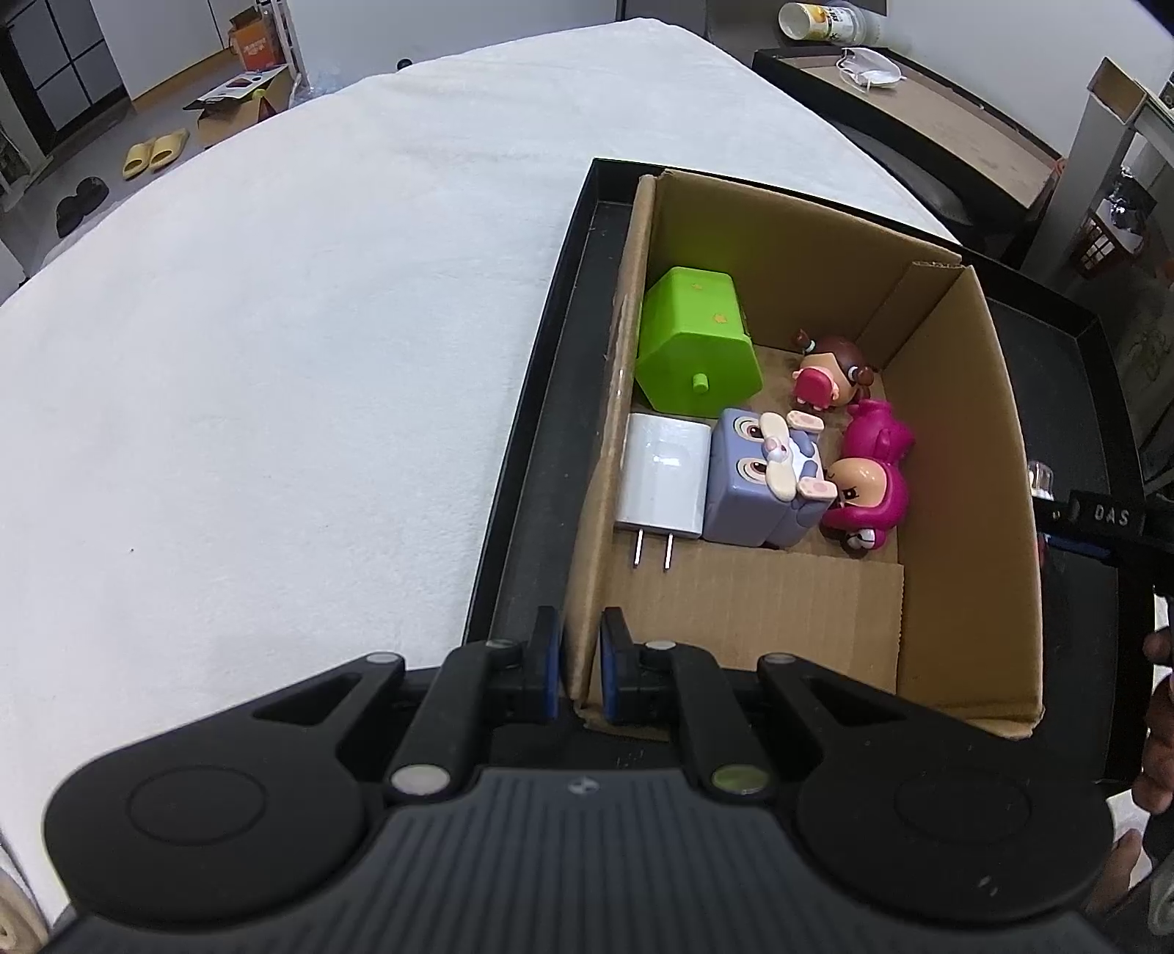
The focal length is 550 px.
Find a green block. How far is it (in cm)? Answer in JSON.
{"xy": [694, 345], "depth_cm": 20.3}
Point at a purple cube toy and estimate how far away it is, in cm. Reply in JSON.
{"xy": [760, 484], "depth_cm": 18.8}
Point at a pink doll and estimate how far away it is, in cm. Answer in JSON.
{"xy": [870, 492], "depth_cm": 19.8}
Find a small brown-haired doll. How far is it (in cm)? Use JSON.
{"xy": [830, 367], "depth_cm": 22.4}
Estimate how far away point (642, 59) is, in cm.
41.1
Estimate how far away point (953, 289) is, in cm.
18.7
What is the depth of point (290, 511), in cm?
23.3
